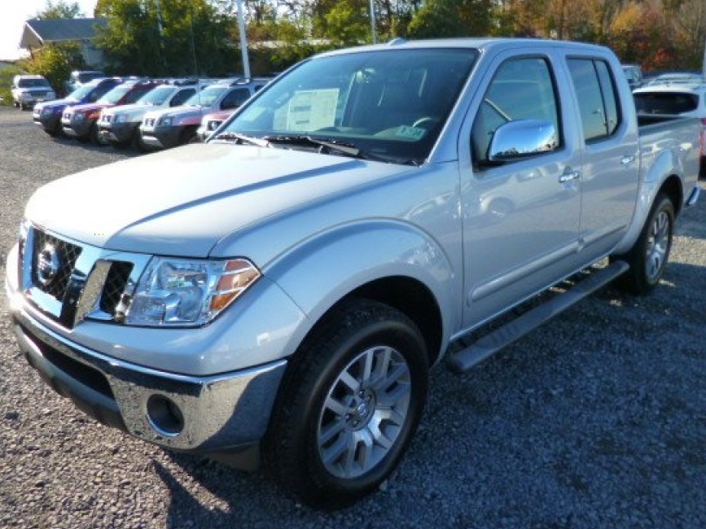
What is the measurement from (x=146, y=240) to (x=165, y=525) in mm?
1233

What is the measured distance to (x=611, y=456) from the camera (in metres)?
2.84

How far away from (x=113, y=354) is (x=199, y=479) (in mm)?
1000

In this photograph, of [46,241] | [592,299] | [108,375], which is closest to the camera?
[108,375]

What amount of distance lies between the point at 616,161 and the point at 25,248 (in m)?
3.55

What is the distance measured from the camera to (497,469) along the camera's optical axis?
2759 millimetres

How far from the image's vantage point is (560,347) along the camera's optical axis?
157 inches

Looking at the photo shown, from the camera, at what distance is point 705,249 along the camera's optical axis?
613 centimetres

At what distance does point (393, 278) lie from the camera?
2498mm

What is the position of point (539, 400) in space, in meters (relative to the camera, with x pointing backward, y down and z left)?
(-3.33, 0.77, -1.06)

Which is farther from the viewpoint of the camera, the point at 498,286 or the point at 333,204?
the point at 498,286

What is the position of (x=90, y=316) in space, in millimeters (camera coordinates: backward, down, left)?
(-2094, 188, 940)

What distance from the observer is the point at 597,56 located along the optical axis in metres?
4.04

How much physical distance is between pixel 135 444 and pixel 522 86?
2.82 m

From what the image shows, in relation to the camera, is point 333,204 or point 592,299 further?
point 592,299

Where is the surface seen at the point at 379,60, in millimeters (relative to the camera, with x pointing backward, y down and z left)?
(-3329, -1161, -153)

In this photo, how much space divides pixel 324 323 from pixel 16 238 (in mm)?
5893

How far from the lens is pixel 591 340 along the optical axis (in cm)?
407

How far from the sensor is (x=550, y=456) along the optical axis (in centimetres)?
284

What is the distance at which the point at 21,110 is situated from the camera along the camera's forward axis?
1197 inches

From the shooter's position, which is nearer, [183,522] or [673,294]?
[183,522]

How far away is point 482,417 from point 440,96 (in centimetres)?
171

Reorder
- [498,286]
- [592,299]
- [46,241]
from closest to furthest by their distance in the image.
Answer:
1. [46,241]
2. [498,286]
3. [592,299]
